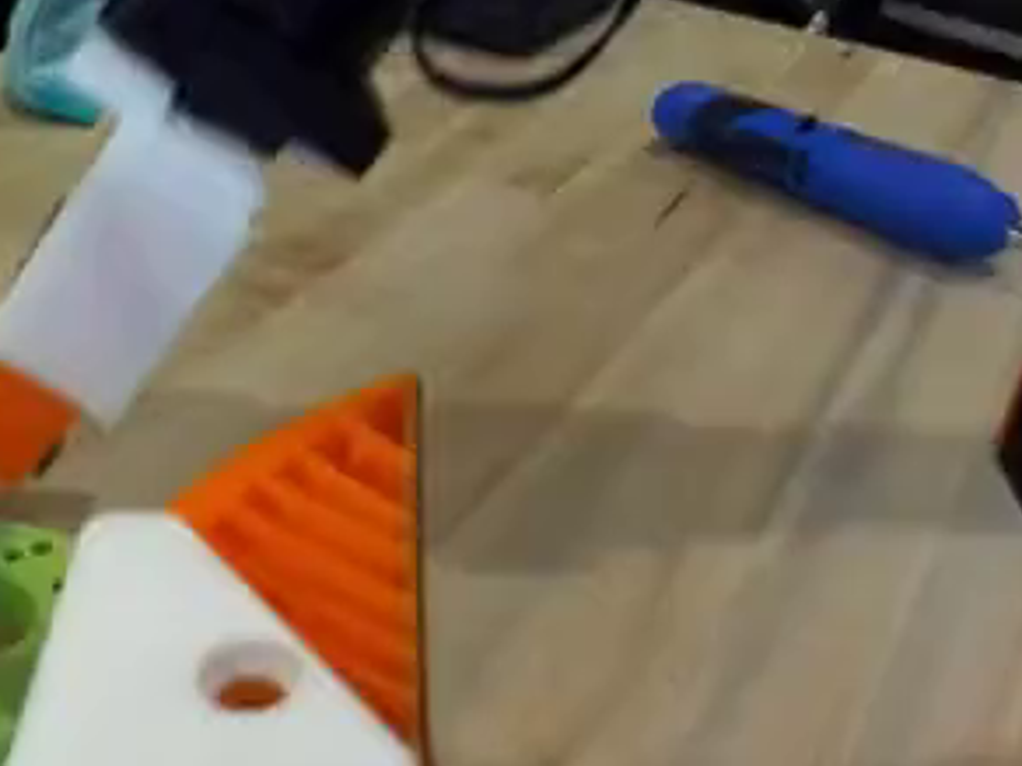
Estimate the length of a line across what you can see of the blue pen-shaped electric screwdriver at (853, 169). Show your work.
Actual span ≈ 4.2 cm
Edge pixels: (835, 215), (866, 137)
Apparent span = √((866 − 835)² + (215 − 137)²) = 84 px
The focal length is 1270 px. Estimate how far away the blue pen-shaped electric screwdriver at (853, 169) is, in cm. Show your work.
Distance = focal length × actual span ÷ apparent span = 1270 × 4.2 ÷ 84 = 63.5 cm
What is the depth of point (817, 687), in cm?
39.7
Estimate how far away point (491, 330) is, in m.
0.560
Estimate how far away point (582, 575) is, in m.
0.432
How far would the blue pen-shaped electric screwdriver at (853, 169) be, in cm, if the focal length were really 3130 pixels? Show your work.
Distance = focal length × actual span ÷ apparent span = 3130 × 4.2 ÷ 84 = 156.5 cm
